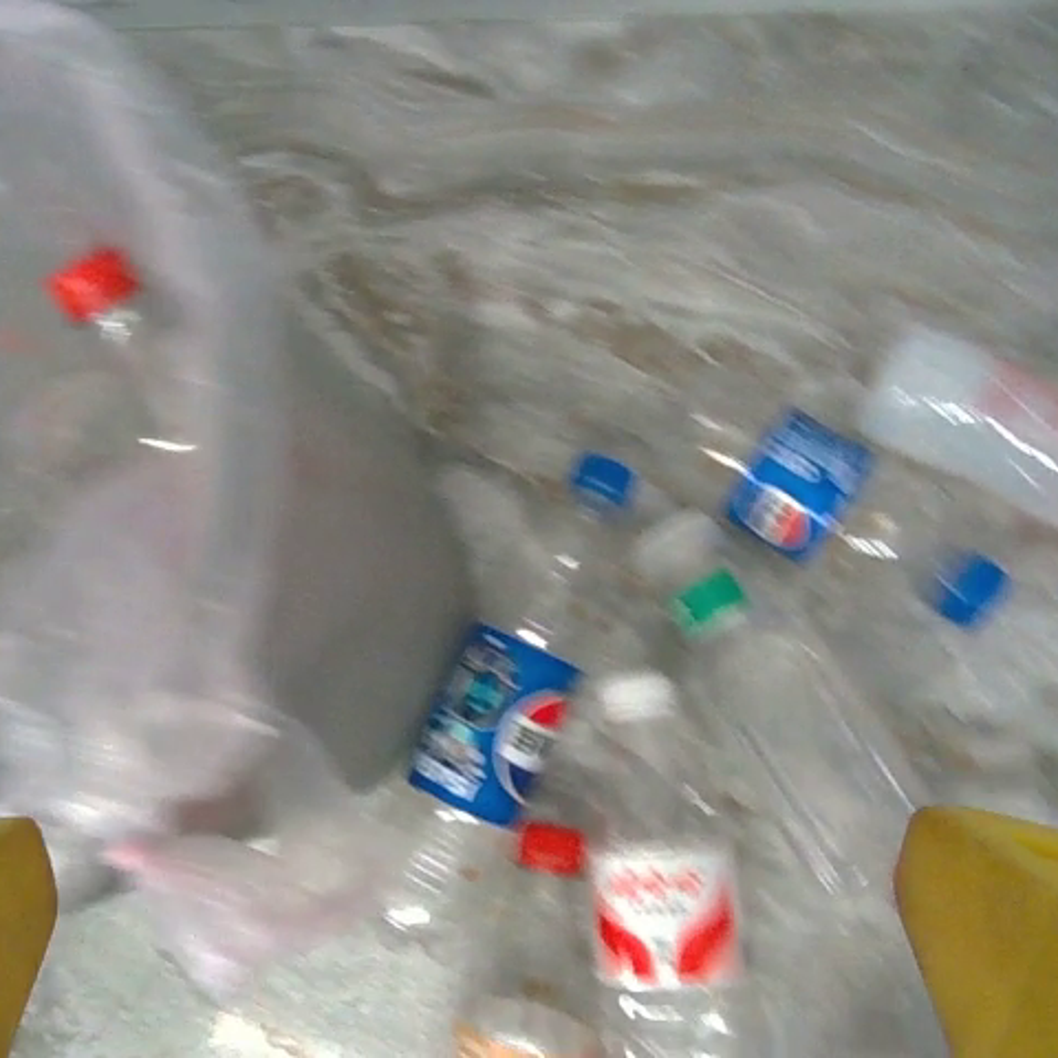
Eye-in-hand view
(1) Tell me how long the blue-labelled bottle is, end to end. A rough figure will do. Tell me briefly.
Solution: The maximum extent of the blue-labelled bottle is roughly 25 centimetres.
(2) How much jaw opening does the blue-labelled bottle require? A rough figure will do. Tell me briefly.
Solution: Side to side, the width of the blue-labelled bottle is about 5 centimetres.
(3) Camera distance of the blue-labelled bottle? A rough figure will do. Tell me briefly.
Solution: The blue-labelled bottle has a depth from the camera of 37 centimetres.
